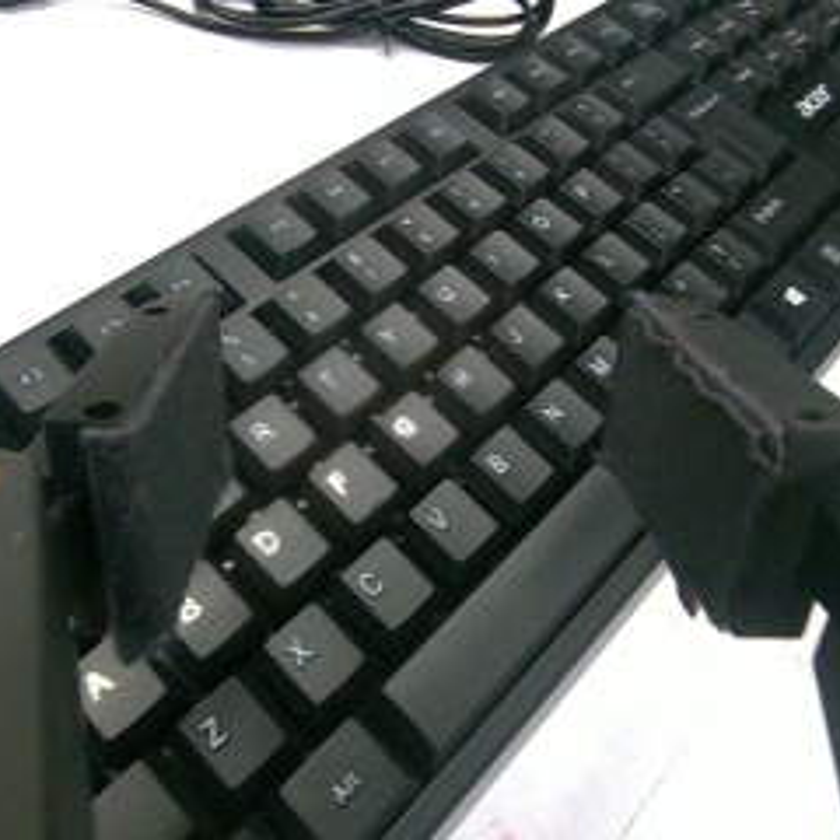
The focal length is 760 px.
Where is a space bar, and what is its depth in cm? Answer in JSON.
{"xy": [446, 687], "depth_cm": 13.5}
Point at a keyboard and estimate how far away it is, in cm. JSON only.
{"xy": [719, 152], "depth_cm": 22.0}
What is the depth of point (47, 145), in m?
0.216
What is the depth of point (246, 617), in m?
0.135
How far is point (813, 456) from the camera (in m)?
0.078
